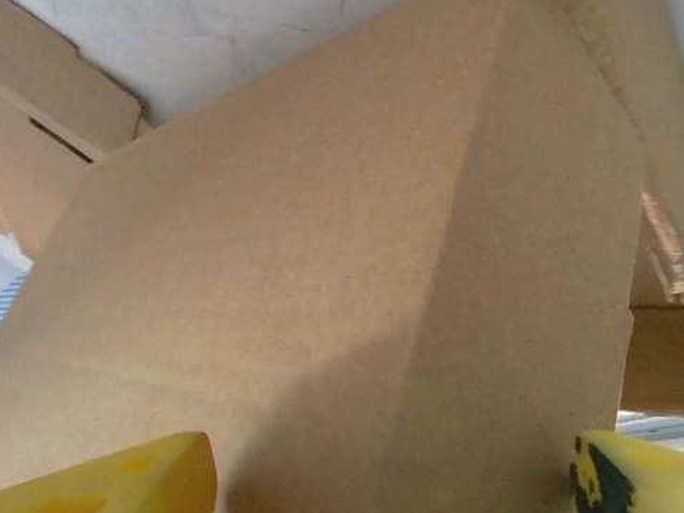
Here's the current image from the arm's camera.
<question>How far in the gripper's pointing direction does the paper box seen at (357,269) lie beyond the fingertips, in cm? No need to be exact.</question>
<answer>2</answer>
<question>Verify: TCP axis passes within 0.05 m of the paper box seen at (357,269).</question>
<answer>yes</answer>
